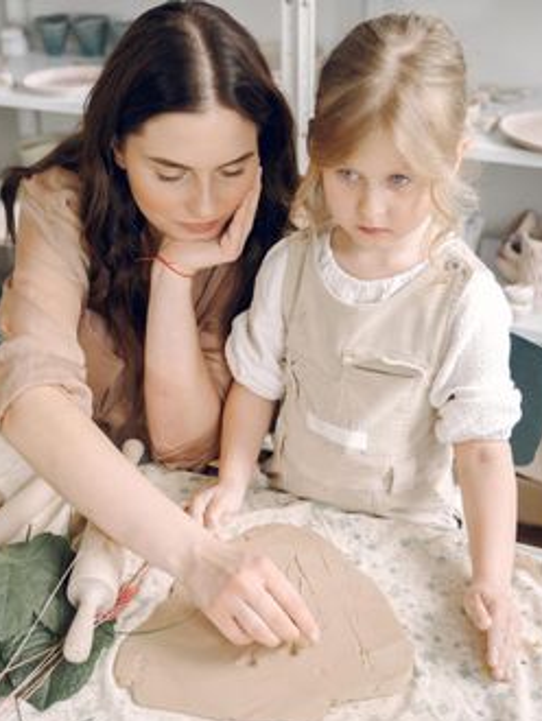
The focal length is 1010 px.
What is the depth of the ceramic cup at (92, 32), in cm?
244.3
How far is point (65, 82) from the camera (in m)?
2.295
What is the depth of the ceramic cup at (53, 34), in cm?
247.5
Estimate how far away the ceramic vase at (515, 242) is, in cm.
211.5
